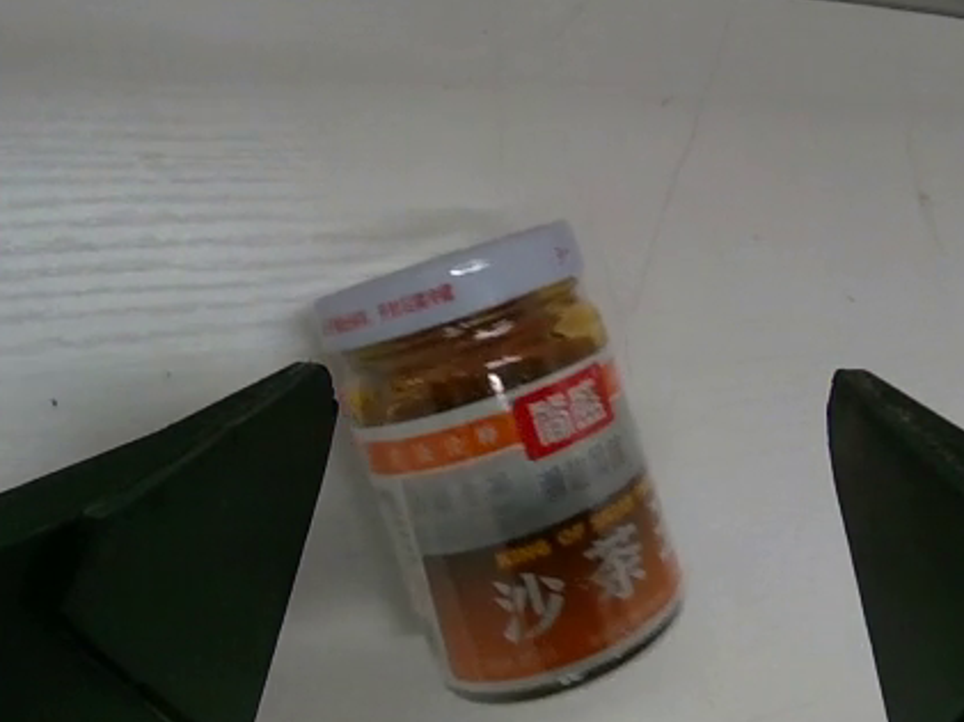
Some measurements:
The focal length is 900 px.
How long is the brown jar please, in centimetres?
about 8.6 centimetres
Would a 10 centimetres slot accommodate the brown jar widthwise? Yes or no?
yes
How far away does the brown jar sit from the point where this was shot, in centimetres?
about 17.0 centimetres
